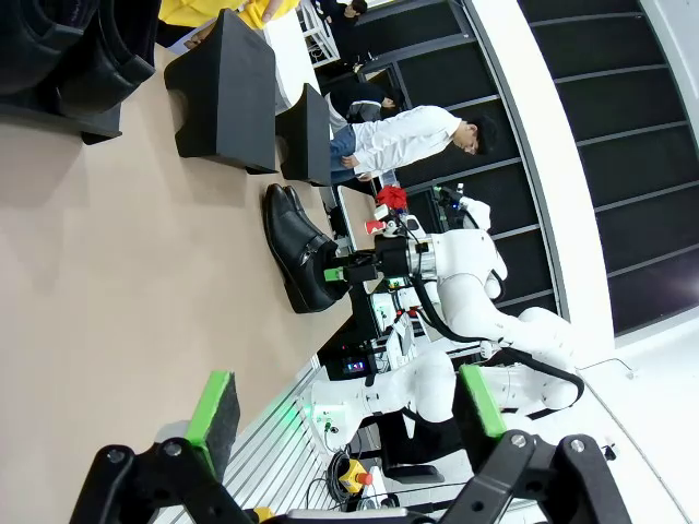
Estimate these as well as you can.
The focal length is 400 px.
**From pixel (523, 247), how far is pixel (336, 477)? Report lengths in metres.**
Straight line: 4.014 metres.

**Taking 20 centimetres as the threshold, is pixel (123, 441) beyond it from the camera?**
Yes

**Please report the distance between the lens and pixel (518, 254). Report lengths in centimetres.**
About 438.7 centimetres from the camera.

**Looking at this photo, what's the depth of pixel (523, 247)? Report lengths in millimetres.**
4350 millimetres from the camera.

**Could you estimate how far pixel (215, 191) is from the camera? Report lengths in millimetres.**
About 607 millimetres from the camera.

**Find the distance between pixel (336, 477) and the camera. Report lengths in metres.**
Somewhere near 1.032 metres.

